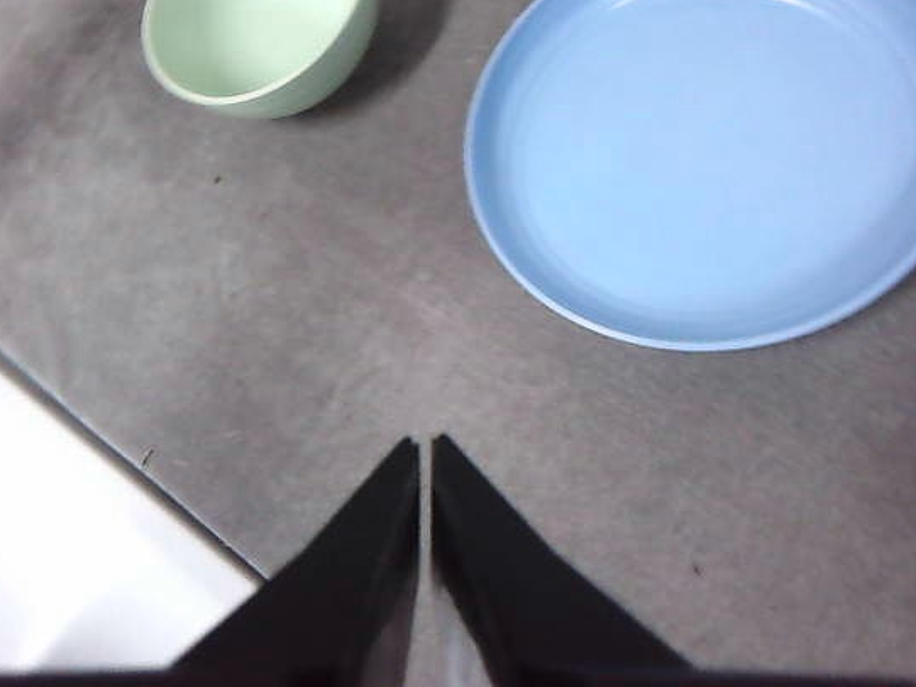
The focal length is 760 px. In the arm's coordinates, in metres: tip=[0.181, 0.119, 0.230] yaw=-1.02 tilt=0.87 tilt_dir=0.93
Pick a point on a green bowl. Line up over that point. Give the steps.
Green bowl: pixel (259, 17)
Going straight down, the gripper lands at: (631, 556)
Offset right in the image ≈ -0.187 m
Offset up in the image ≈ 0.309 m
Image right, in the arm's axes = (cos(yaw), sin(yaw)) = (cos(-1.02), sin(-1.02)) = (0.523, -0.852)
Image up, in the arm's axes = (-sin(yaw), cos(yaw)) = (0.852, 0.523)
Move = offset right × image right + offset up × image up = -0.187 × (0.523, -0.852) + 0.309 × (0.852, 0.523) = (0.165, 0.321) m
Goal = tip + move = (0.181, 0.119) + (0.165, 0.321) = (0.346, 0.440) m
Length of the move = √(0.165² + 0.321²) = 0.361 m
Already lined up (within 0.02 m)? 0.361 ≥ 0.02, so no
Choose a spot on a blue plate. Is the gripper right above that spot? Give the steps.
Blue plate: pixel (706, 146)
Going straight down, the gripper lands at: (631, 556)
Offset right in the image ≈ 0.051 m
Offset up in the image ≈ 0.173 m
Image right, in the arm's axes = (cos(yaw), sin(yaw)) = (cos(-1.02), sin(-1.02)) = (0.523, -0.852)
Image up, in the arm's axes = (-sin(yaw), cos(yaw)) = (0.852, 0.523)
Move = offset right × image right + offset up × image up = 0.051 × (0.523, -0.852) + 0.173 × (0.852, 0.523) = (0.174, 0.047) m
Goal = tip + move = (0.181, 0.119) + (0.174, 0.047) = (0.355, 0.166) m
Length of the move = √(0.174² + 0.047²) = 0.180 m
Lined up (within 0.02 m)? 0.180 ≥ 0.02, so no
